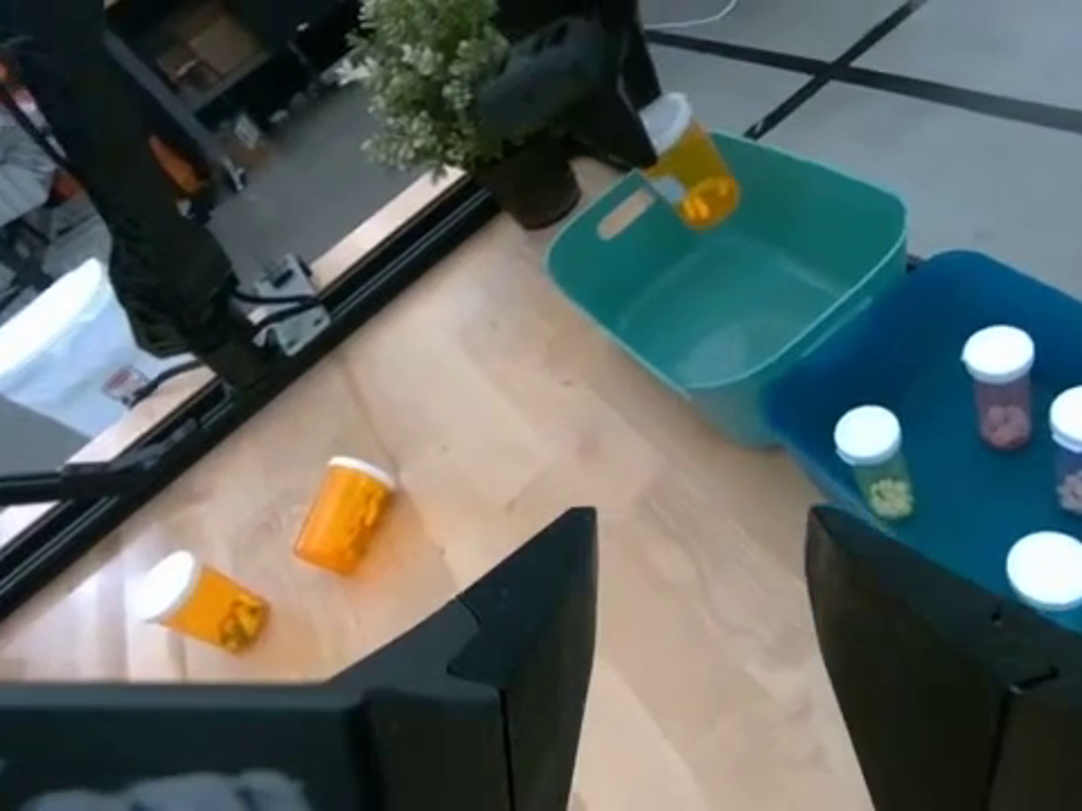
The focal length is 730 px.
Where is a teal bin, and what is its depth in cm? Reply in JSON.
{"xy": [720, 300], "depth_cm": 48.3}
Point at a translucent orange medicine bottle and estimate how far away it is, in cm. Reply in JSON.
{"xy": [695, 181], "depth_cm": 41.6}
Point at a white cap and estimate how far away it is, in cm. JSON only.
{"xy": [1049, 559], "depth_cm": 24.2}
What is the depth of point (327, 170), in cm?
342.0
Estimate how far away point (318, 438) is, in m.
0.593
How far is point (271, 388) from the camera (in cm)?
65.8
